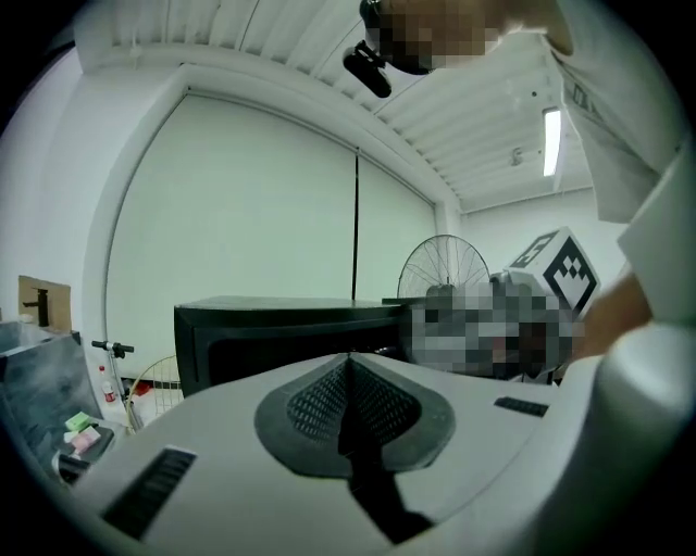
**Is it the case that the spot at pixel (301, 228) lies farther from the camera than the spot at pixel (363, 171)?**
No.

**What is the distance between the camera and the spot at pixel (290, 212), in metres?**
Around 1.03 m.

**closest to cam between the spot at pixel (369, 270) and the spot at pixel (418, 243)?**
The spot at pixel (369, 270).

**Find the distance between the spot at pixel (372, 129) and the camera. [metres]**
Around 1.23 m.

